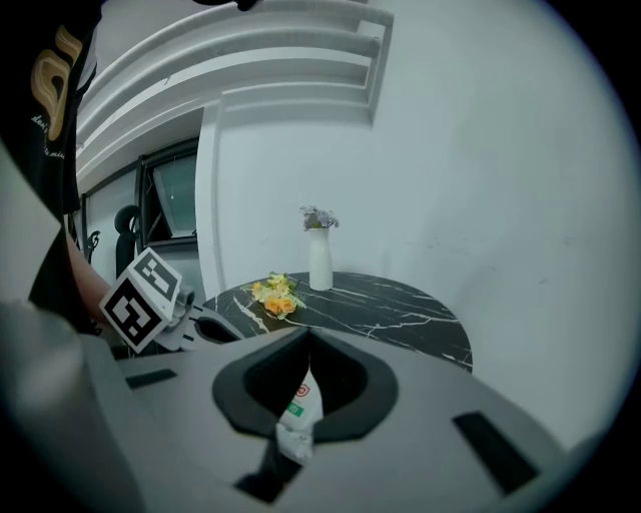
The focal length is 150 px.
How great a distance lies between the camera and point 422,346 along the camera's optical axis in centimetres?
24.4

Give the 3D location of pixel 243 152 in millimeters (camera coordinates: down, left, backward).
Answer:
(-584, 396, -705)

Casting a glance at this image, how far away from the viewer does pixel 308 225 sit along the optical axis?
55.8 centimetres

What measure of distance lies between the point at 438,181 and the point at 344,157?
0.54m

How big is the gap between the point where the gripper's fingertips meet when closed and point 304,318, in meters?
0.31

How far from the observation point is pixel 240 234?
30.74 inches

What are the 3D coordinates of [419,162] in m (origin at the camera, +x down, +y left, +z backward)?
(-0.356, -0.396, -0.450)

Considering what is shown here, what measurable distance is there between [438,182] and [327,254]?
0.47 meters

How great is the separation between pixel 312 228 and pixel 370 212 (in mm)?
443

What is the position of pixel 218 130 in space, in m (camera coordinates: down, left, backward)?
(-0.746, 0.565, -0.647)

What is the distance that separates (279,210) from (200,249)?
1.637 feet

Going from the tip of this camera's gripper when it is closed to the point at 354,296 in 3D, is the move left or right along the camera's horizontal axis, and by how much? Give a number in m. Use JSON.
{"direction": "right", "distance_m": 0.146}

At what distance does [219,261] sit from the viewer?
2.571 ft

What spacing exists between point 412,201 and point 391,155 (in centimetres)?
29.0

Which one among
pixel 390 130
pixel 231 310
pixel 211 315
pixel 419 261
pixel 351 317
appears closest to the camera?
pixel 211 315

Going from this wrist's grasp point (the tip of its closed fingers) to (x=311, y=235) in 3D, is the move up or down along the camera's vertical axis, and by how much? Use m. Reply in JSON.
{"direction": "up", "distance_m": 0.131}

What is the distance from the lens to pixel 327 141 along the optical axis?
2.413ft

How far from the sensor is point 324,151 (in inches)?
29.31

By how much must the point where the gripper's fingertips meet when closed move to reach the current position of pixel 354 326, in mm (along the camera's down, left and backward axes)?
(117, -104, -237)

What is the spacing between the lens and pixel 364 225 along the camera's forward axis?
2.706 ft

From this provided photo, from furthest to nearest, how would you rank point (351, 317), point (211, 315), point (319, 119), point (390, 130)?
point (319, 119) → point (390, 130) → point (351, 317) → point (211, 315)

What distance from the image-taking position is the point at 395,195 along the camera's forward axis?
64.8 centimetres

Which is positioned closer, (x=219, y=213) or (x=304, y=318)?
(x=304, y=318)

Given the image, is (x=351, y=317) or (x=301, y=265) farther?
(x=301, y=265)

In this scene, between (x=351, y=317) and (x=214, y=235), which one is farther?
(x=214, y=235)

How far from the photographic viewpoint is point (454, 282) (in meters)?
0.36

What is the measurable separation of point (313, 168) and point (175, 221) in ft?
4.66
